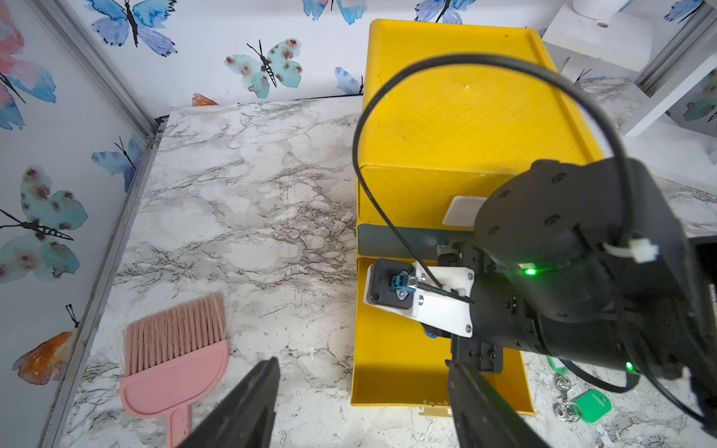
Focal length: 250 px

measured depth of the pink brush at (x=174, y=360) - 308 millimetres
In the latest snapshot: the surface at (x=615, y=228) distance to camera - 92 millimetres
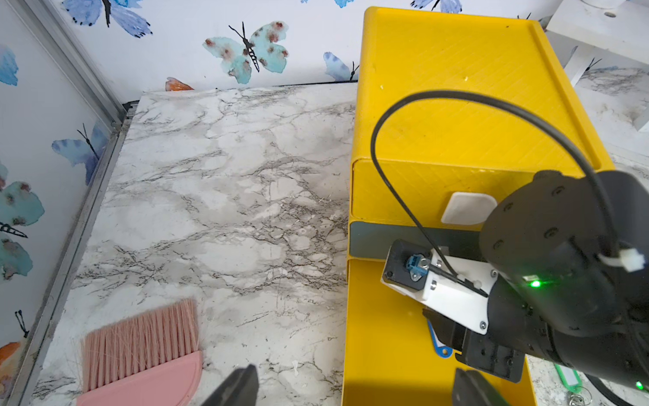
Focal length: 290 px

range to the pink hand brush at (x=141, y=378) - 329 millimetres
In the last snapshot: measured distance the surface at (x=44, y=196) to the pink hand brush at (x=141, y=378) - 321 millimetres
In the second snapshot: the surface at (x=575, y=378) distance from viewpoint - 296 millimetres
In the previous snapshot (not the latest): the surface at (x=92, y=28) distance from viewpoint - 408 millimetres
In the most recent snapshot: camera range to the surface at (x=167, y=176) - 494 millimetres
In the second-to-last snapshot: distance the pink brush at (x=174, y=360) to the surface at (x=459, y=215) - 365 millimetres
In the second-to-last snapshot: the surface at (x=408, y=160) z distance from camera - 181 millimetres
